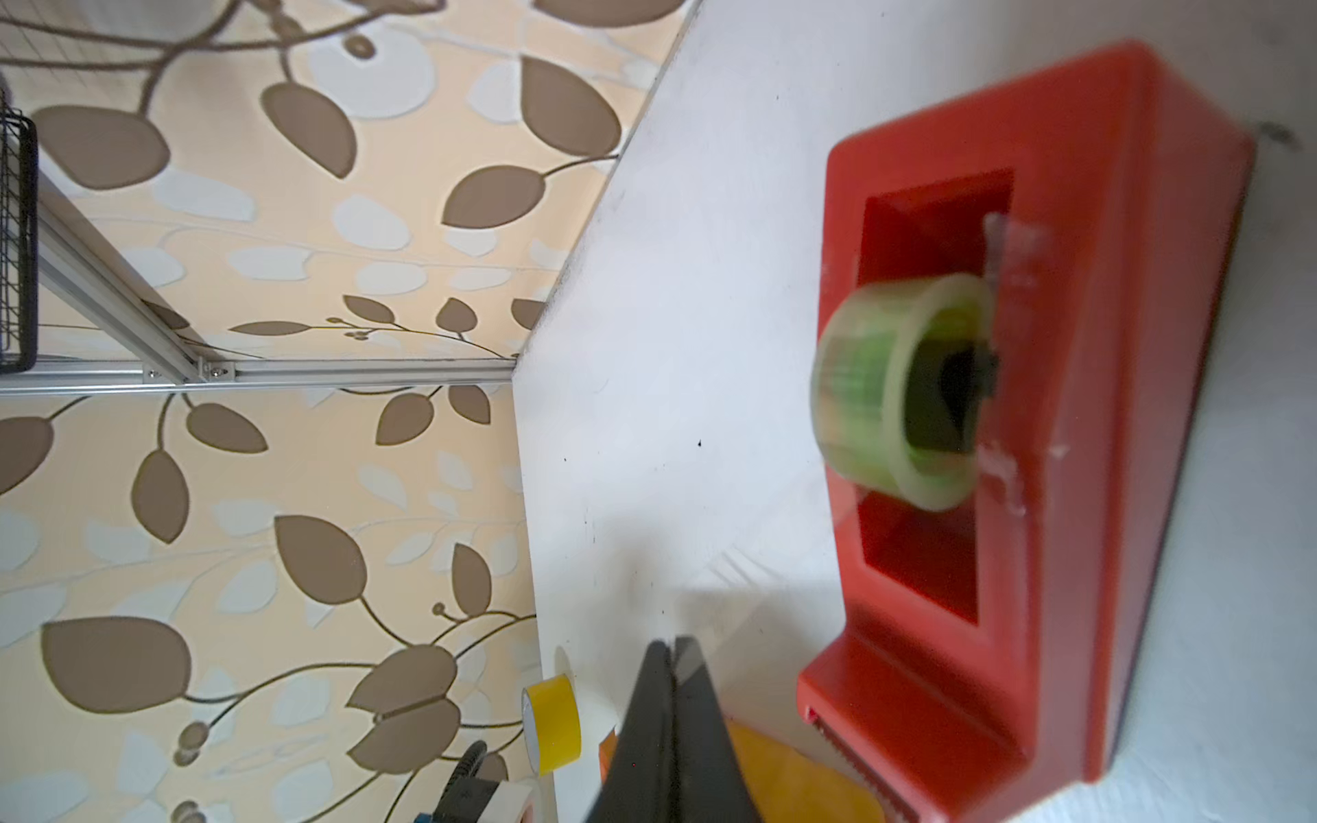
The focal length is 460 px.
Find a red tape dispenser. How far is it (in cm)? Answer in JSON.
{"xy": [1031, 212], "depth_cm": 7.6}
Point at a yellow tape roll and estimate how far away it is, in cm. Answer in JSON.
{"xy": [551, 721], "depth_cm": 53.2}
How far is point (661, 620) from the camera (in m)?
0.347
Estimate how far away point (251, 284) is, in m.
0.497
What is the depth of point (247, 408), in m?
0.669
